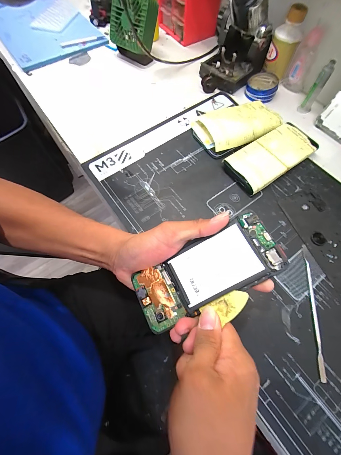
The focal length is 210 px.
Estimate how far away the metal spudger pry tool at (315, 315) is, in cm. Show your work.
Opposite edges: (304, 246), (323, 383)
Actual span parallel to the image plane ≈ 18.1 cm
Span in the image = √((323 - 304)² + (383 - 246)²) = 138 px
Distance from the camera = focal length × actual span / span in the image = 210 × 18.1 / 138 = 27.5 cm
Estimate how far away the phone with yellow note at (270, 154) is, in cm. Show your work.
Opposite edges: (235, 180), (303, 132)
Actual span parallel to the image plane ≈ 14.4 cm
Span in the image = √((303 - 235)² + (180 - 132)²) = 83 px
Distance from the camera = focal length × actual span / span in the image = 210 × 14.4 / 83 = 36.4 cm
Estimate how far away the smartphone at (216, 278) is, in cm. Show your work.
Opposite edges: (140, 305), (271, 237)
Actual span parallel to the image plane ≈ 16.0 cm
Span in the image = √((271 - 140)² + (305 - 237)²) = 148 px
Distance from the camera = focal length × actual span / span in the image = 210 × 16.0 / 148 = 22.7 cm
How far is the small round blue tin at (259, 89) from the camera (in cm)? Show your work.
Opposite edges: (245, 88), (278, 88)
Actual span parallel to the image plane ≈ 7.0 cm
Span in the image = 278 - 245 = 33 px
Distance from the camera = focal length × actual span / span in the image = 210 × 7.0 / 33 = 44.5 cm
